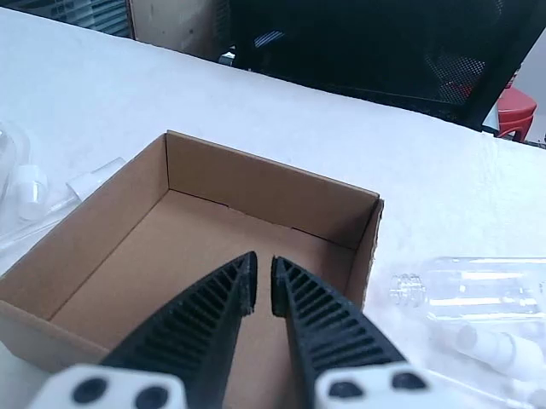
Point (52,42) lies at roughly 45 cm from the camera.
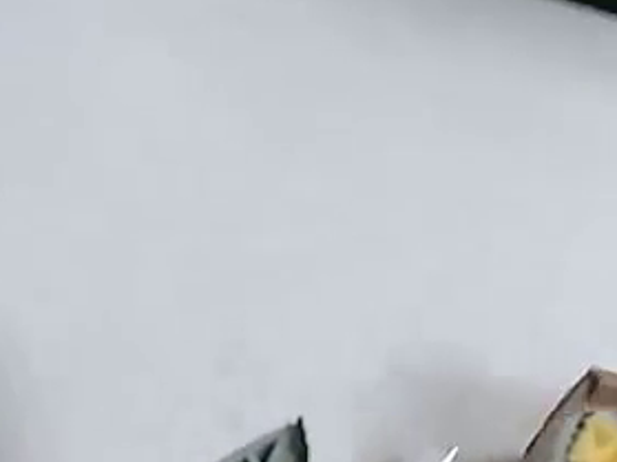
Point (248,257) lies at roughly 32 cm from the camera.
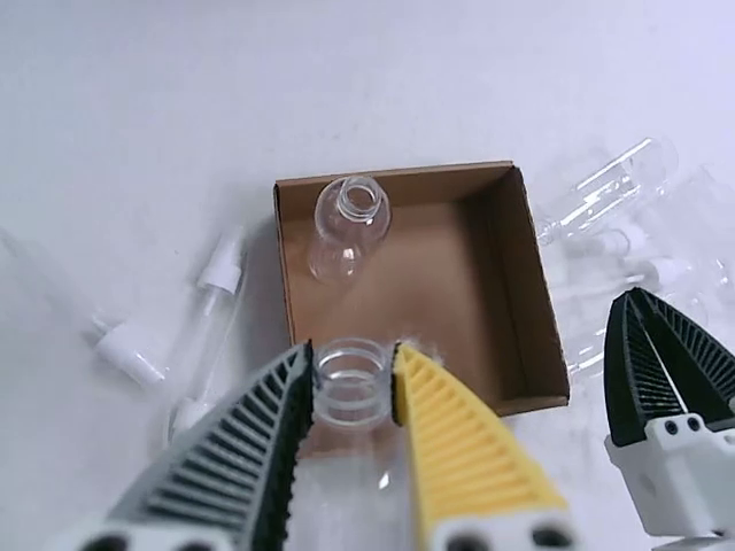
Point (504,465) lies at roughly 9 cm from the camera.
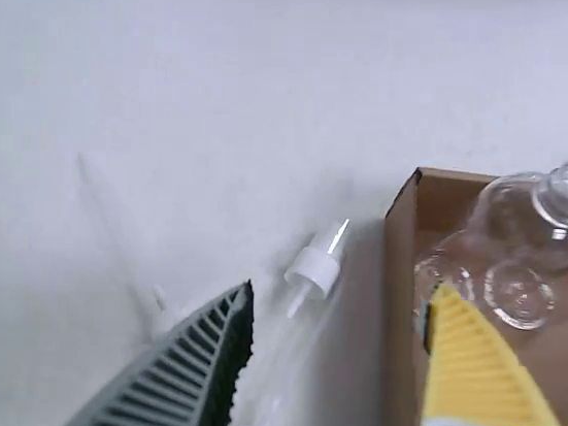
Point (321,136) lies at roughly 28 cm from the camera.
